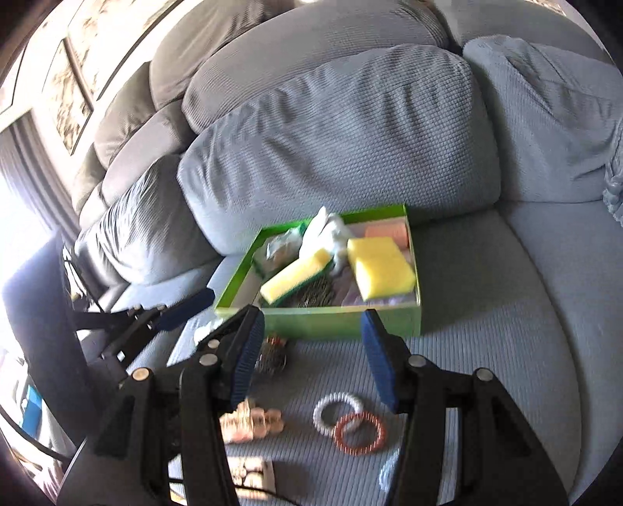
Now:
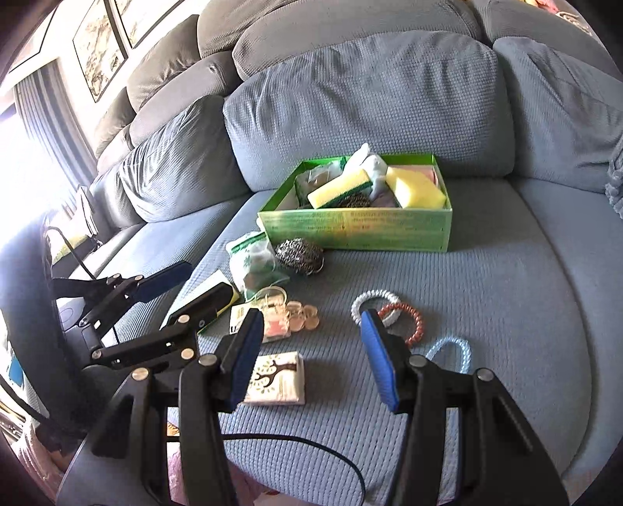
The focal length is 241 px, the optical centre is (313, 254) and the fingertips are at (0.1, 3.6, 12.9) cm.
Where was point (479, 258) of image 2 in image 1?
[459, 338]
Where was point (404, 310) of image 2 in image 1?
[365, 419]
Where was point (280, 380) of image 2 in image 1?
[250, 482]
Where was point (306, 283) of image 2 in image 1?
[270, 382]
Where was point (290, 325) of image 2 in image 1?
[255, 433]
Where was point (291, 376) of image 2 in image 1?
[259, 480]
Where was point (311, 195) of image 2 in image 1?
[264, 287]
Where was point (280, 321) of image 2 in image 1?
[244, 431]
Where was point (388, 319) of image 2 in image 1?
[349, 427]
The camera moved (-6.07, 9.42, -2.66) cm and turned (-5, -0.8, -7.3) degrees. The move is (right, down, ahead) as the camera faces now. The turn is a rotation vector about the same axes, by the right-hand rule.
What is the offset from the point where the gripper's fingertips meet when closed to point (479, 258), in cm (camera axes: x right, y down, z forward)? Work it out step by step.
Same point in image 1: (459, 338)
Lens distortion: too large to triangulate
Depth by eye ≈ 26.7 cm
Right of the camera ≈ 22.3 cm
Down from the camera ≈ 0.5 cm
Offset = (right, down, depth) − fingertips = (22.3, 0.5, 26.7) − (0.1, 3.6, 12.9) = (22.2, -3.1, 13.8) cm
Between the fingers? no
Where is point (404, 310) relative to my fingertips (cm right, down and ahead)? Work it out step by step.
Same point in image 1: (365, 419)
Lens distortion: too large to triangulate
Depth by eye ≈ 23.7 cm
Right of the camera ≈ 9.6 cm
Down from the camera ≈ 5.9 cm
Offset = (right, down, depth) − fingertips = (9.6, 5.9, 23.7) − (0.1, 3.6, 12.9) = (9.5, 2.3, 10.8) cm
Between the fingers? no
